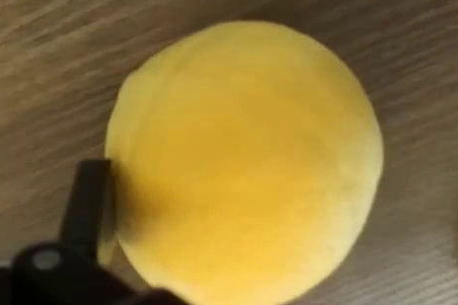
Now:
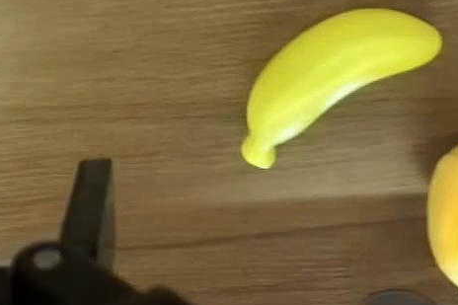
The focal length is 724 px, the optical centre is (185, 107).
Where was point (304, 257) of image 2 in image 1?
out of view
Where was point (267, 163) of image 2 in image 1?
out of view
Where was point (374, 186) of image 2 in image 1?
out of view
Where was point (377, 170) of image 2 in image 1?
out of view
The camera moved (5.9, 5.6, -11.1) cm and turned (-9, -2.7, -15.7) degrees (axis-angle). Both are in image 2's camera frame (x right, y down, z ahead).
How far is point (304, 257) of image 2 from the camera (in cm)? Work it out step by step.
Match in image 1: out of view, so can't triangulate
Estimated depth: about 38.1 cm
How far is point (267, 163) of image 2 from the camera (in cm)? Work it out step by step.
Match in image 1: out of view, so can't triangulate
Estimated depth: about 33.4 cm
